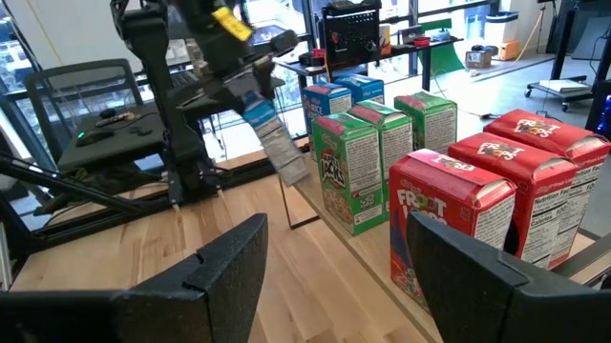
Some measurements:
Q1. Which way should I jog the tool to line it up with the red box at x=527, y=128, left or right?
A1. right

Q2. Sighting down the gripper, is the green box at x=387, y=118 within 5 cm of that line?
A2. no

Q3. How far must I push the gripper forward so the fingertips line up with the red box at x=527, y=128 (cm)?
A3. roughly 14.6 cm

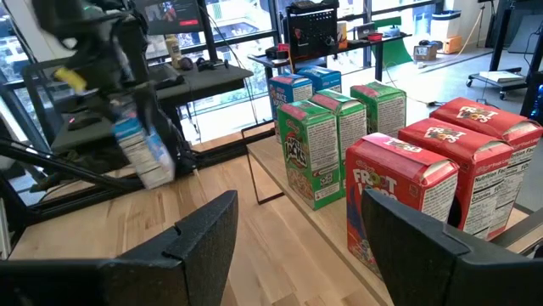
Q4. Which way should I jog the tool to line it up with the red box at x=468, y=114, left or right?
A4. right

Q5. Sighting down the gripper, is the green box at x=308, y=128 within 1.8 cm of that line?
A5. no

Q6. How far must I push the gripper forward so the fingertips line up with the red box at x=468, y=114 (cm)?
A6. roughly 14.6 cm

